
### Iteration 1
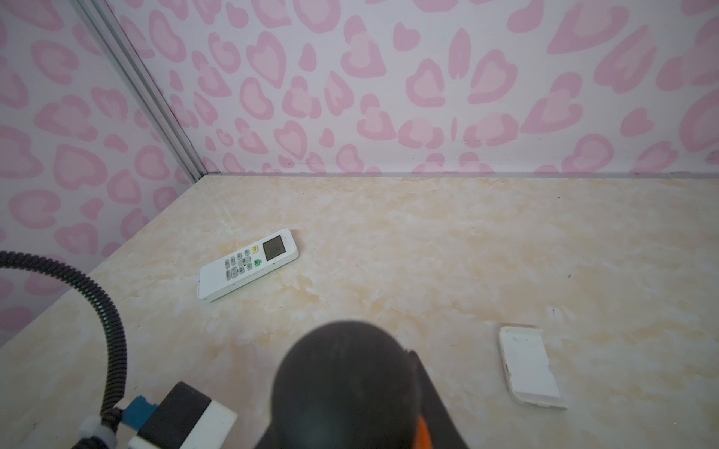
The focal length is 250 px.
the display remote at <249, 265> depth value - 33.1 centimeters

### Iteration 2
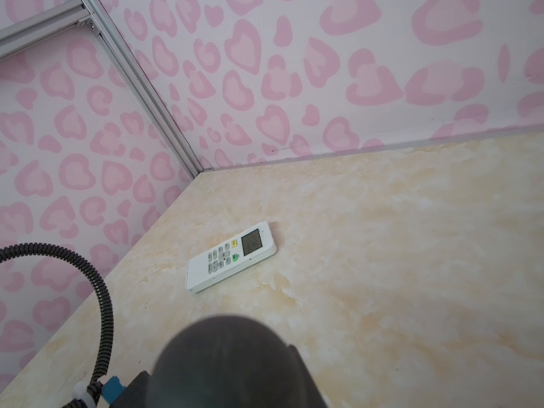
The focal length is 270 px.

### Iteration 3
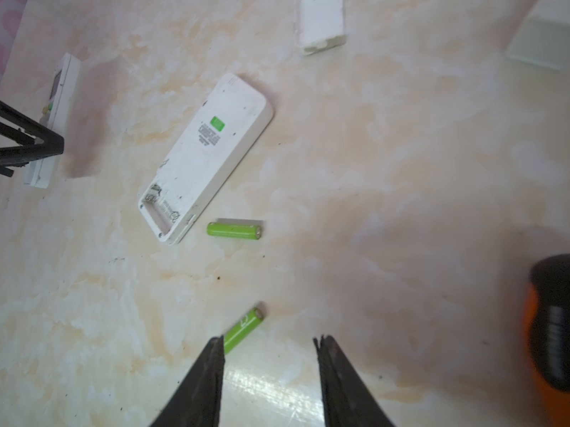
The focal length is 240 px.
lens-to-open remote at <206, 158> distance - 18.4 centimeters
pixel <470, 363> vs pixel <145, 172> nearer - Pixel <470, 363>

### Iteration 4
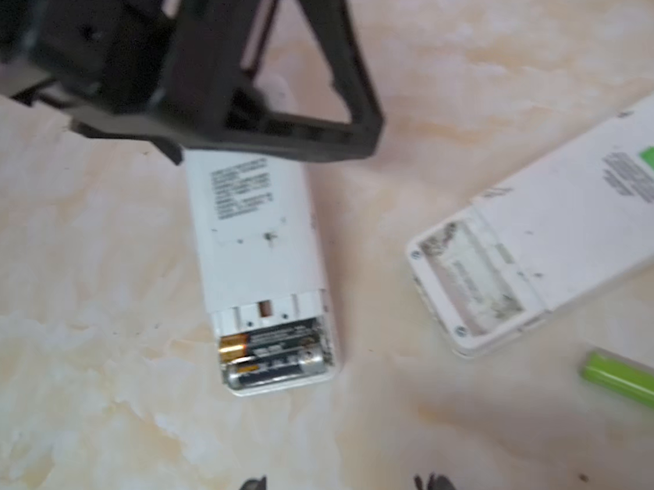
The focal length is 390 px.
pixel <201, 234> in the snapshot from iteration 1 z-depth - 42.8 centimeters
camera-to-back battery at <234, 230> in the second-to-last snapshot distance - 17.3 centimeters
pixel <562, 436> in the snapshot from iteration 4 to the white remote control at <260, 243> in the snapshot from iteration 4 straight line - 13.7 centimeters
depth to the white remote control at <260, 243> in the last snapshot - 17.4 centimeters
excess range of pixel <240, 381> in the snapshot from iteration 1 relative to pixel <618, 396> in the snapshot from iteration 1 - 5.7 centimeters
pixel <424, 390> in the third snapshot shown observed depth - 12.8 centimeters
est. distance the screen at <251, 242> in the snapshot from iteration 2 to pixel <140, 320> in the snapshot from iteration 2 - 19.0 centimeters
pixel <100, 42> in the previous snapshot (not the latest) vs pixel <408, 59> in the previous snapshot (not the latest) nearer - Pixel <408, 59> in the previous snapshot (not the latest)
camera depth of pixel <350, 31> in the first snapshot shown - 36.5 centimeters
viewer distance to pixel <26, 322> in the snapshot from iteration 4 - 24.3 centimeters
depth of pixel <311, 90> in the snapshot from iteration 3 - 18.4 centimeters
